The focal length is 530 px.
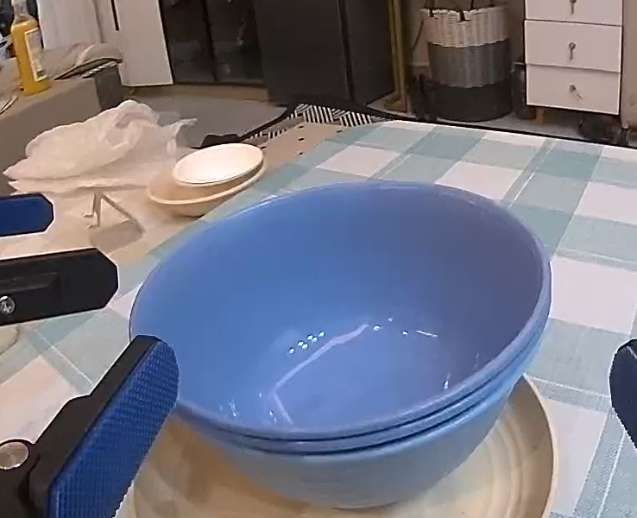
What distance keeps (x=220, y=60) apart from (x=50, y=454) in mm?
3214

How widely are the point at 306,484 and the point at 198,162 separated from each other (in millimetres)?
747

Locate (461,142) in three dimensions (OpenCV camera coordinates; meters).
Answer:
(0.195, -0.158, 0.695)

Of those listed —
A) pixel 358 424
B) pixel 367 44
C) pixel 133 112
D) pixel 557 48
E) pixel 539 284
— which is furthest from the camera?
pixel 367 44

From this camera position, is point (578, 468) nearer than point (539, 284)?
No

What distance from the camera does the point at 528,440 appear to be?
0.807 ft

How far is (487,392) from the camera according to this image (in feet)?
0.542

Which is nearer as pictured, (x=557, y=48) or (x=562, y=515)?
(x=562, y=515)

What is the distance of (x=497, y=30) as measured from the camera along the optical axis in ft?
6.566

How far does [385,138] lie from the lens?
0.749m

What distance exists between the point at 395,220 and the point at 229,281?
98mm

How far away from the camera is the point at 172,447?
0.956 feet

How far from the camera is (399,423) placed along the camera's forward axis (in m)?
0.157

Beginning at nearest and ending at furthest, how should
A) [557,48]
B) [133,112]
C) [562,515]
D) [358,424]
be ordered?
[358,424], [562,515], [133,112], [557,48]

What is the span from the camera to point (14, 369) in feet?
1.333

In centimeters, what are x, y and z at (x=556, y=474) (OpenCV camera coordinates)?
(10.4, 10.2, 21.0)

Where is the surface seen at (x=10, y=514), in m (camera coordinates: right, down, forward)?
(-0.045, 0.038, 0.060)

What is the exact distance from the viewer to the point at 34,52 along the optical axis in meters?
1.297

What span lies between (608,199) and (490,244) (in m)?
0.349

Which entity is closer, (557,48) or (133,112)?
(133,112)

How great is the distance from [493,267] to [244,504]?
185mm

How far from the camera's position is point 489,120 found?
218.6cm

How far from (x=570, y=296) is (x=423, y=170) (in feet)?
0.961
